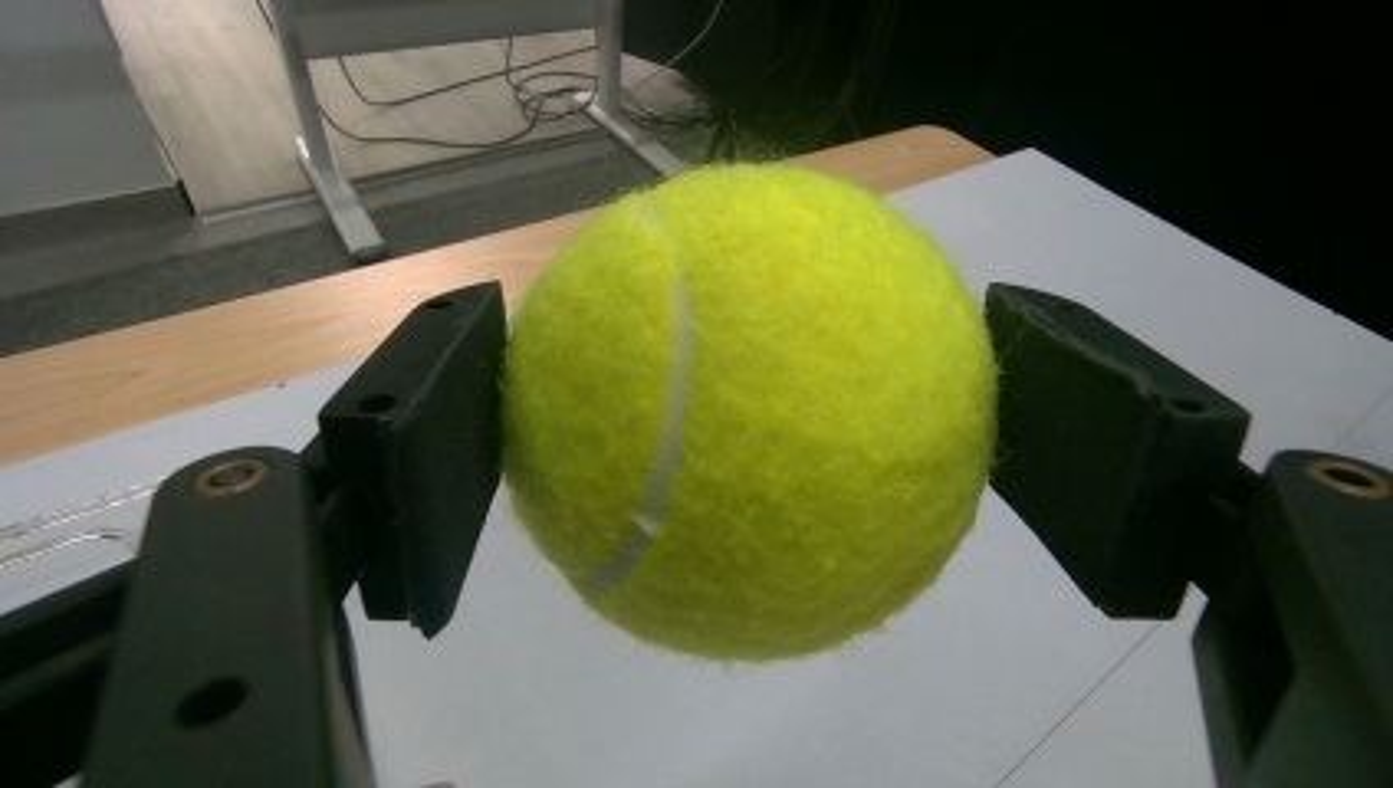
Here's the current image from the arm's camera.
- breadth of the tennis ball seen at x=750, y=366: 6.6 centimetres
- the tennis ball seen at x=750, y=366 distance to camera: 8.1 centimetres
